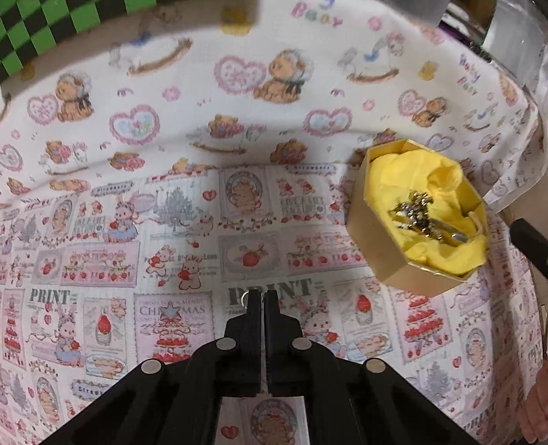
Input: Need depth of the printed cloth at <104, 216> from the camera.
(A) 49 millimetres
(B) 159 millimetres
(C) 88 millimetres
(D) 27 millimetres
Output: (B) 159 millimetres
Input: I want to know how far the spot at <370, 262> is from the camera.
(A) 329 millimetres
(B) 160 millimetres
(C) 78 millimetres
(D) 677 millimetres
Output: (B) 160 millimetres
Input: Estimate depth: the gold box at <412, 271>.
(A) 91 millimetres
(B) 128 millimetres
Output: (B) 128 millimetres
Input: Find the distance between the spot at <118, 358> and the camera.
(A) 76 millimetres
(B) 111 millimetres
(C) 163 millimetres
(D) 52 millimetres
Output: (B) 111 millimetres
